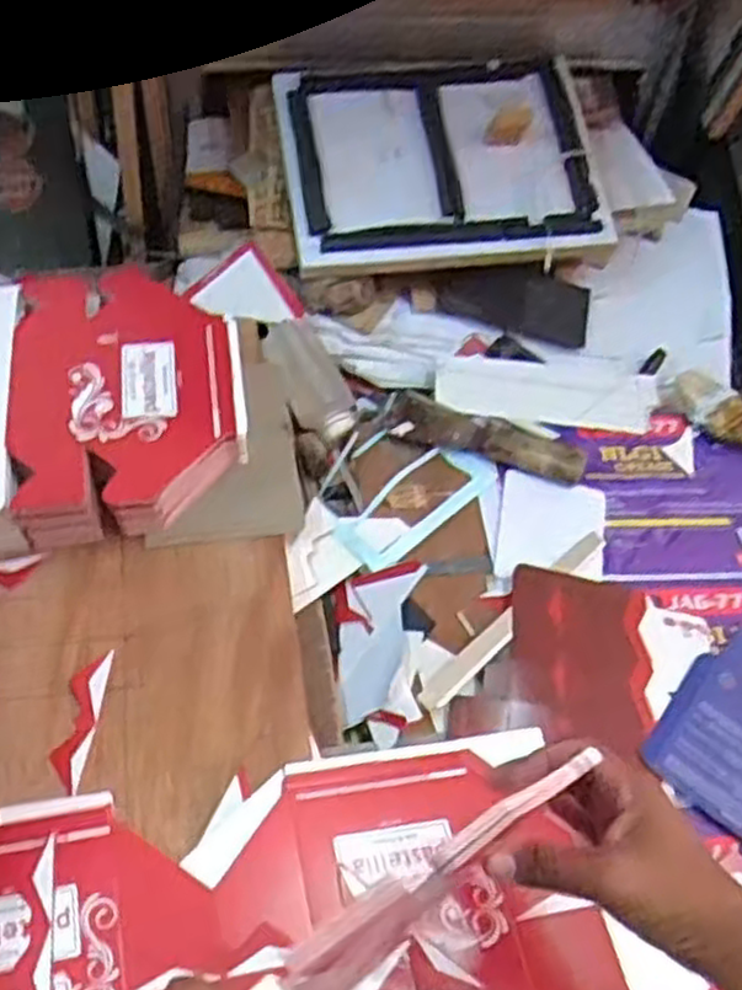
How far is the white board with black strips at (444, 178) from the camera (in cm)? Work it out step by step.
Opposite edges: (285, 180), (593, 158)
Real size ≈ 33.4 cm
Size in pixels = √((593 − 285)² + (180 − 158)²) = 309 px
Focal length ≈ 890 px
Distance = focal length × real size / size in pixels = 890 × 33.4 / 309 = 96.2 cm
